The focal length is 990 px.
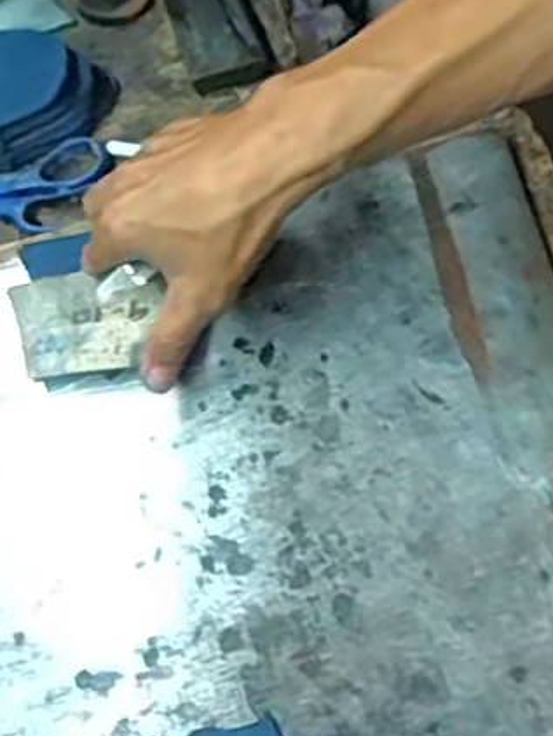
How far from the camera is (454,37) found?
15.15 inches

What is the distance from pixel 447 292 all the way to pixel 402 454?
3.52 inches

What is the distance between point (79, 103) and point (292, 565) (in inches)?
13.12

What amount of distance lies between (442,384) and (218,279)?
0.397 ft

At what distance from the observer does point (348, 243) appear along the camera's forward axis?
51.8 centimetres

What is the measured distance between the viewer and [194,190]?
1.389ft

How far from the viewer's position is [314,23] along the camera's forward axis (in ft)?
3.446

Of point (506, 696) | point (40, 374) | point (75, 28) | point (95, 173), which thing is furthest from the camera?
point (75, 28)

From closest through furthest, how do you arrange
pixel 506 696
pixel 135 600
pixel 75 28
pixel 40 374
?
pixel 506 696, pixel 135 600, pixel 40 374, pixel 75 28

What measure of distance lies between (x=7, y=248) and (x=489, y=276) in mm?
273

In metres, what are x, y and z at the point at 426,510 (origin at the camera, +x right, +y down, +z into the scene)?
(0.067, 0.063, 0.454)

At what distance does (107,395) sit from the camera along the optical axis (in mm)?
512

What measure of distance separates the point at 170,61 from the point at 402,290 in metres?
0.261

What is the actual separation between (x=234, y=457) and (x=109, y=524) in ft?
0.224

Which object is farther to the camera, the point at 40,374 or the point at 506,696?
the point at 40,374

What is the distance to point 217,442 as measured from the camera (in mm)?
490

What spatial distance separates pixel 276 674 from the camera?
0.438m

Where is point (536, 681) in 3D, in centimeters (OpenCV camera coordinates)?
(10.4, 12.5, 41.6)

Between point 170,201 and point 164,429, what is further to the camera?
point 164,429

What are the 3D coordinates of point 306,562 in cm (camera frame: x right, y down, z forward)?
(1.3, 8.7, 45.6)

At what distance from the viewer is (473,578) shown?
0.438 m

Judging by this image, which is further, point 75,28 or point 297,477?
point 75,28

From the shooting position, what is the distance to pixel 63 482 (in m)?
0.495
